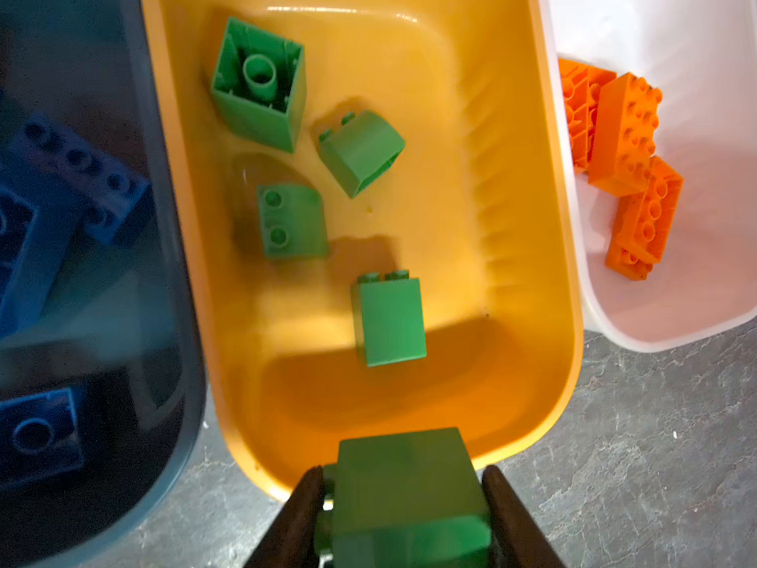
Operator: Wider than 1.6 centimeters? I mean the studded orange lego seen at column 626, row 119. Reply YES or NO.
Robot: YES
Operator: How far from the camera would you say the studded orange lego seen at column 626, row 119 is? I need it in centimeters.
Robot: 21.3
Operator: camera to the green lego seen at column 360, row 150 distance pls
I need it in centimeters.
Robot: 16.8
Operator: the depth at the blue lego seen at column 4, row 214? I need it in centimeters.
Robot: 12.2
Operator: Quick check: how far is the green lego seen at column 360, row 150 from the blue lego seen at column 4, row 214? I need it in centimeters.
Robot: 13.8
